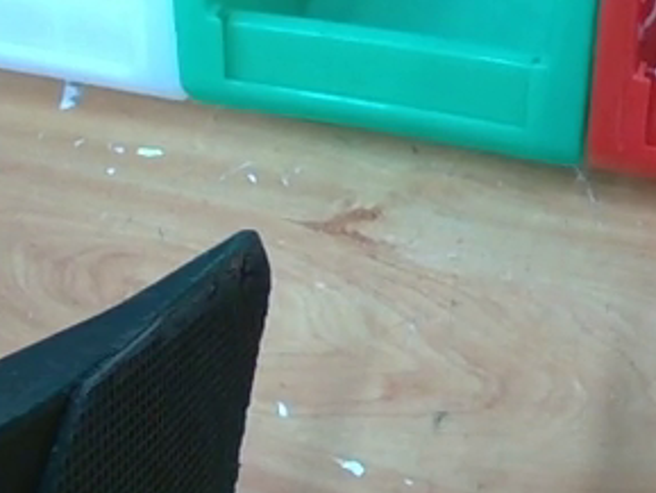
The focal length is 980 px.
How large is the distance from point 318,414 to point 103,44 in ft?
0.413

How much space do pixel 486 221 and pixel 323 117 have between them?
56 millimetres

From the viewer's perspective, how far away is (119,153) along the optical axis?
0.333 m

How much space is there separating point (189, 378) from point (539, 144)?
154 millimetres

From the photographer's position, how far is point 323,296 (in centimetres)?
28.9

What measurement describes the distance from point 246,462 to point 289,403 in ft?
0.061

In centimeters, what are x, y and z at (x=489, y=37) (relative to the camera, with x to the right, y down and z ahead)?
(5.2, -6.7, 30.5)

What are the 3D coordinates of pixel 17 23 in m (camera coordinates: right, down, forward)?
(-0.093, -0.069, 0.314)

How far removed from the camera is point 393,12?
0.321 meters

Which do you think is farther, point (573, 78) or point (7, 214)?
point (7, 214)

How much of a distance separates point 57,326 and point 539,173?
0.489 feet

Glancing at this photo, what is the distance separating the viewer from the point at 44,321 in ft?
1.032

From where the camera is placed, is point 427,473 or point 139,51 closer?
point 427,473

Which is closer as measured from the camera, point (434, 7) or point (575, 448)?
point (575, 448)

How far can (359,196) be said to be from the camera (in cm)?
29.9

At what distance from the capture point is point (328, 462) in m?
0.269

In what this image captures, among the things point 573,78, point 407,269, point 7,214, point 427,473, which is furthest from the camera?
point 7,214

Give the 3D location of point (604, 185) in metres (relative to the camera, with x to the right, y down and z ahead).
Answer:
(0.080, -0.017, 0.275)

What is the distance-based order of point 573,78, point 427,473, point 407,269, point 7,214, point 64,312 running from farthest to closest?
point 7,214 > point 64,312 > point 407,269 > point 427,473 > point 573,78

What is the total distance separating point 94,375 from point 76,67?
0.745ft

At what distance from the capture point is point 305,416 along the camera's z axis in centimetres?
27.6

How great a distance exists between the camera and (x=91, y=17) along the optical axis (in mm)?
300

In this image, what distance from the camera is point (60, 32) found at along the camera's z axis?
307 millimetres
